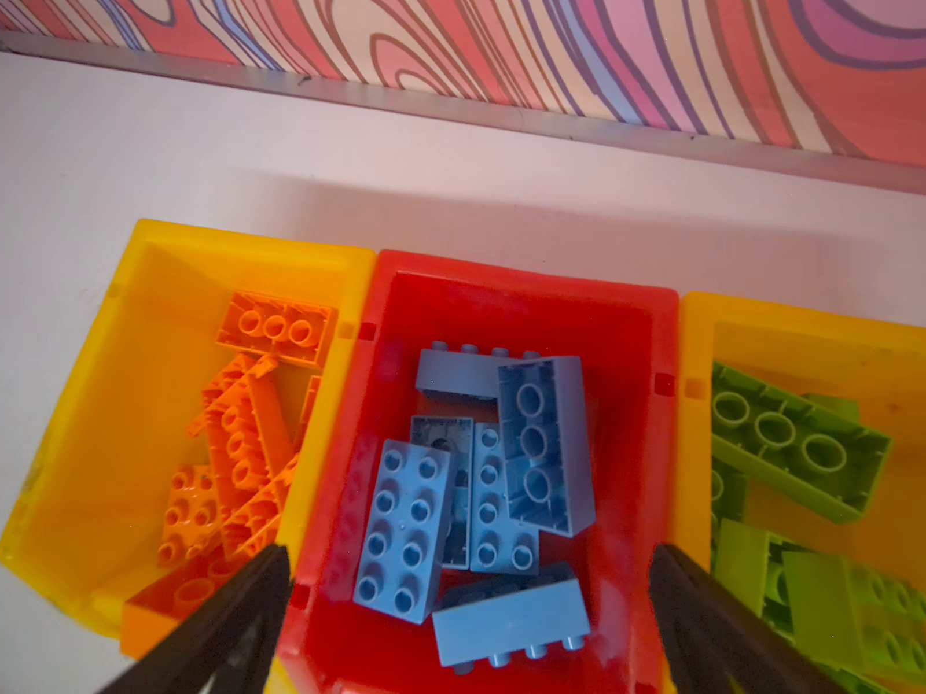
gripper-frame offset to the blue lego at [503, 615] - right 0.5 in, down 2.9 in, forward 1.3 in
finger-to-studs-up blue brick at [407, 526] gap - 3.0 in
